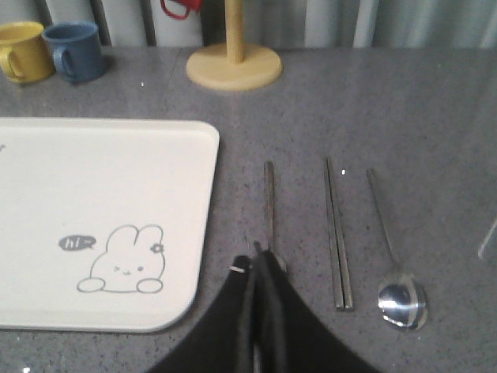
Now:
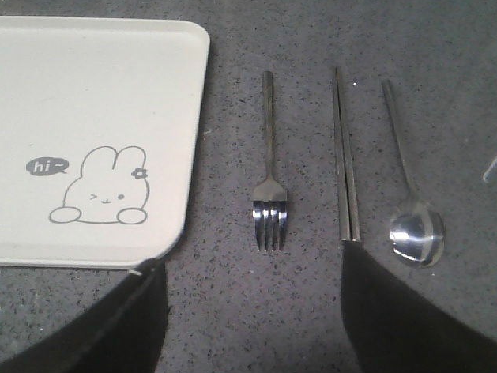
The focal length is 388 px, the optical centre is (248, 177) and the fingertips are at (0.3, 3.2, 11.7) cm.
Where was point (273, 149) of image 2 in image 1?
[274, 227]
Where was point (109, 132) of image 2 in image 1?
[132, 213]
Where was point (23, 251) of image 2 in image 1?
[53, 317]
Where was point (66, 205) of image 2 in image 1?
[92, 277]
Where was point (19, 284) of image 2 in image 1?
[48, 346]
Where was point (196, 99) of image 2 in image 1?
[207, 186]
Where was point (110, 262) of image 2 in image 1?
[129, 327]
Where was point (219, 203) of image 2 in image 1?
[226, 274]
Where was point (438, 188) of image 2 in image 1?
[420, 261]
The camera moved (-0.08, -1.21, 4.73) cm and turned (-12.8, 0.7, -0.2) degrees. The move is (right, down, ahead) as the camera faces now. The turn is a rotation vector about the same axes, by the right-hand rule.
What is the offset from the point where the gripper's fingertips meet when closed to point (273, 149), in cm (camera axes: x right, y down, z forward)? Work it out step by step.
Same point in image 1: (274, 227)
Lens distortion: small
Corrected for the turn = (274, 227) rotated by (12.8, -0.7, 0.2) degrees = (269, 140)
Parallax in y = 140 - 149 = -9 px, too small to triangulate
Depth by eye ≈ 31.4 cm
Right of the camera = (x - centre x) · depth / focal length = (273 - 248) · 31.4 / 388 = 2.0 cm
Down from the camera = (y - centre y) · depth / focal length = (149 - 177) · 31.4 / 388 = -2.3 cm
From the fingertips = (right, down, depth) - fingertips = (2.0, -2.3, 31.4) - (0.3, 3.2, 11.7) = (1.7, -5.5, 19.7) cm
If I closed now, would that point be between the fingertips? no
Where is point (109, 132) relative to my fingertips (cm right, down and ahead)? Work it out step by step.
Same point in image 1: (132, 213)
Lens distortion: small
Corrected for the turn = (132, 213) rotated by (12.8, -0.7, 0.2) degrees = (126, 125)
Parallax in x = 126 - 109 = 17 px
Pixels from centre = 126 - 248 = -122 px
Depth = (focal length · move right - pixels from centre · move ahead) / parallax = (388 · (-0.08) - (-122) · 4.73) / 17 = (-31.04 - (-577.06)) / 17 = 546.02 / 17 = 32.1 cm
Right of the camera = (x - centre x) · depth / focal length = (109 - 248) · 32.1 / 388 = -11.5 cm
Down from the camera = (y - centre y) · depth / focal length = (132 - 177) · 32.1 / 388 = -3.7 cm
From the fingertips = (right, down, depth) - fingertips = (-11.5, -3.7, 32.1) - (0.3, 3.2, 11.7) = (-11.8, -6.9, 20.4) cm
If I closed now, would that point be between the fingertips? no
